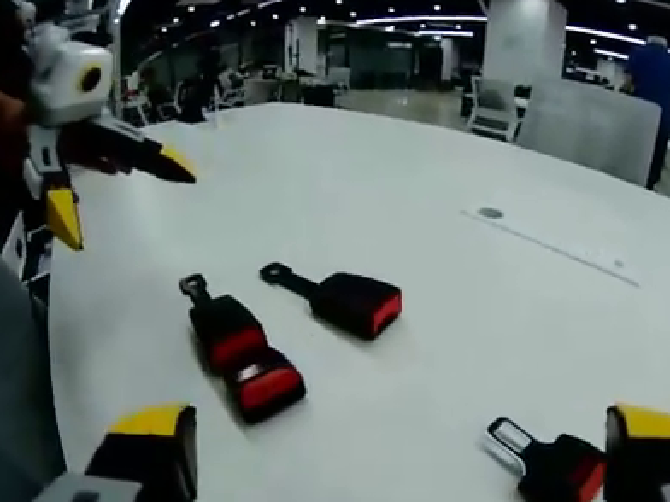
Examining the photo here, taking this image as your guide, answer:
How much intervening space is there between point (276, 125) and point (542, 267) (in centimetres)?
99.9

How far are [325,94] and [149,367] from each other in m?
5.356

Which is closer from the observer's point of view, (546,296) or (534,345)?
(534,345)

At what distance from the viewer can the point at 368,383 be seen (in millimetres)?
251

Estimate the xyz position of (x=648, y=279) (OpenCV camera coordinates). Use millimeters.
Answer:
(413, 39, 344)

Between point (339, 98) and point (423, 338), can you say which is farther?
point (339, 98)

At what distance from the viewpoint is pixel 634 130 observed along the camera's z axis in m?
0.731

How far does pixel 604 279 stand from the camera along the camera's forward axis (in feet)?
1.148

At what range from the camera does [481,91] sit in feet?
8.584

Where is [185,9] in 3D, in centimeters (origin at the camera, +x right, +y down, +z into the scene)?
(-279.5, -417.7, 488.8)

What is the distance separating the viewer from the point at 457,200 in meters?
0.557

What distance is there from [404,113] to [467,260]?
4815 millimetres

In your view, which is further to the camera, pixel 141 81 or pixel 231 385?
pixel 141 81

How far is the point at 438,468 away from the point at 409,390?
6.7cm

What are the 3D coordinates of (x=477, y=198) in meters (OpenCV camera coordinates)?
(0.239, -0.089, 0.569)

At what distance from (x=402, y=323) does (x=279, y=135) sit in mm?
828

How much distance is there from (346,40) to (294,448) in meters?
6.521

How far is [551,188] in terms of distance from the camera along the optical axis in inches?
24.78

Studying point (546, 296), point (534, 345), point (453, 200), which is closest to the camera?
point (534, 345)

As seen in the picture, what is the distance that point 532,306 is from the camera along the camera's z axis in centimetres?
31.8

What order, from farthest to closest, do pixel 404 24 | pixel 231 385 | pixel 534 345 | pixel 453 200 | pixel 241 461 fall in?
pixel 404 24 → pixel 453 200 → pixel 534 345 → pixel 231 385 → pixel 241 461

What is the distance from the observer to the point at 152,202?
0.577 m

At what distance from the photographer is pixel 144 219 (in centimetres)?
51.6
